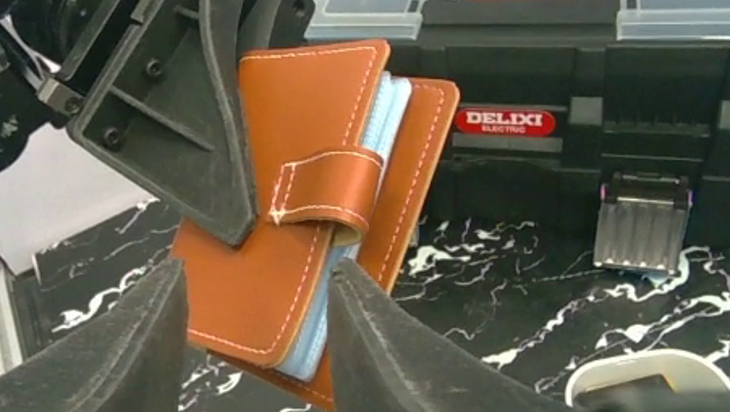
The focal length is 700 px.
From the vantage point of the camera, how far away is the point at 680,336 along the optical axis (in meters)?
0.61

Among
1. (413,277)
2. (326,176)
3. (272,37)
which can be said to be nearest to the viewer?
(326,176)

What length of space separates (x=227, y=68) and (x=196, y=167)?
0.04 m

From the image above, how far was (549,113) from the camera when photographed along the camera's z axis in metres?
0.58

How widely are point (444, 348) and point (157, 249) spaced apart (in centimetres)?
68.1

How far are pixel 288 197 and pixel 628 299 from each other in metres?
0.50

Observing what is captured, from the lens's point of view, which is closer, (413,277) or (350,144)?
(350,144)

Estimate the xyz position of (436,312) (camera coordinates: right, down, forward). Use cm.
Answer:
(6.0, 9.5, 64.5)

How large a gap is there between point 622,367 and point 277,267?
37.9 centimetres

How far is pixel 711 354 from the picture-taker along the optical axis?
0.59 m

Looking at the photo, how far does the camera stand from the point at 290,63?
0.764 ft

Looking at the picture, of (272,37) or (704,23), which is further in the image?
(704,23)

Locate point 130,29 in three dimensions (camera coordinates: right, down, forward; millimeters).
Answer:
(-86, -65, 246)

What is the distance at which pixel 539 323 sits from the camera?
0.63 metres

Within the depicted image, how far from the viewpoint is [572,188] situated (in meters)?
0.62

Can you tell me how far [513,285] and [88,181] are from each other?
0.46m

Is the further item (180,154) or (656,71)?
(656,71)

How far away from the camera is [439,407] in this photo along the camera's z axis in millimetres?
76

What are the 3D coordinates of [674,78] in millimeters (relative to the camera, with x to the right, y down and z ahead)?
(223, -94, 546)

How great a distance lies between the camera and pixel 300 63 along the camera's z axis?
23.0cm

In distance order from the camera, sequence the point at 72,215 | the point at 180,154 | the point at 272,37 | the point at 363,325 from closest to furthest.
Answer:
1. the point at 363,325
2. the point at 180,154
3. the point at 272,37
4. the point at 72,215

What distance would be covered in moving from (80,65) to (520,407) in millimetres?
222

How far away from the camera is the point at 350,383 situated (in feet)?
0.43
